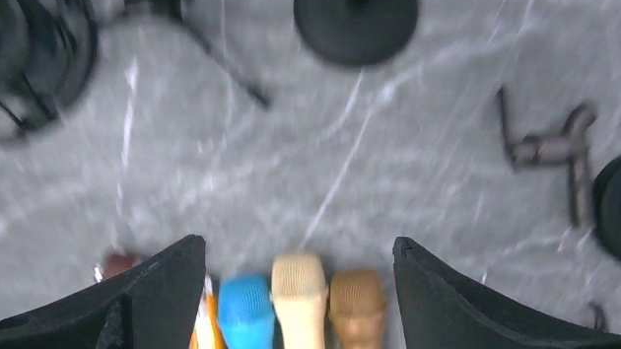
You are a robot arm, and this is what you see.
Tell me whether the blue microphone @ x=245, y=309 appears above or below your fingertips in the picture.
Below.
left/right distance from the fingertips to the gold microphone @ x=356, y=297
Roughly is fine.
Right: 40 millimetres.
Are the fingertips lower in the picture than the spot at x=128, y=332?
No.
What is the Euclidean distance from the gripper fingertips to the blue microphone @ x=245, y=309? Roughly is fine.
215 millimetres.
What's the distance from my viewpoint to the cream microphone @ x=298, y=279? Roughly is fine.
343 millimetres.
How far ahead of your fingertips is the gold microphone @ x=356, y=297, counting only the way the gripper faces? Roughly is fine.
72 millimetres.
